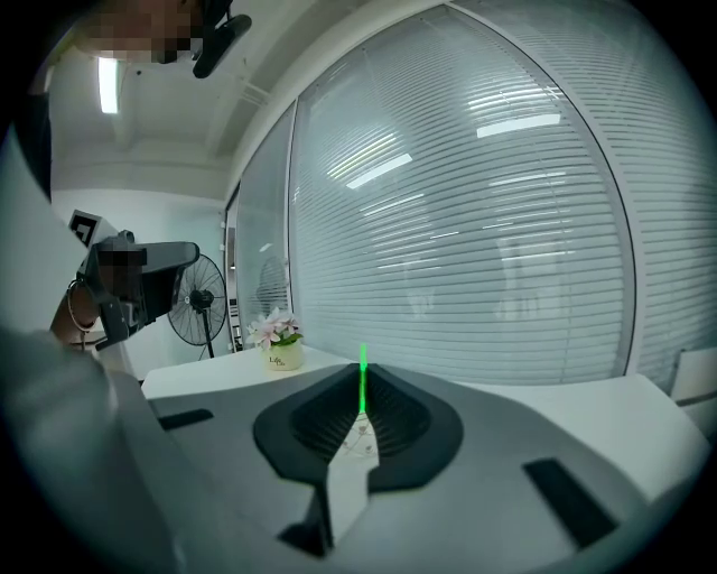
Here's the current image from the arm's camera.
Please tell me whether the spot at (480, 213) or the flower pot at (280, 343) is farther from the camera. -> The flower pot at (280, 343), it's more distant.
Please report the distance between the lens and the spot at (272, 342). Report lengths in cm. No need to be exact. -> I'd say 43 cm.
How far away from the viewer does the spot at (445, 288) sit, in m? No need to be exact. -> Its depth is about 0.37 m.
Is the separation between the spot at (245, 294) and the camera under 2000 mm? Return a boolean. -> True
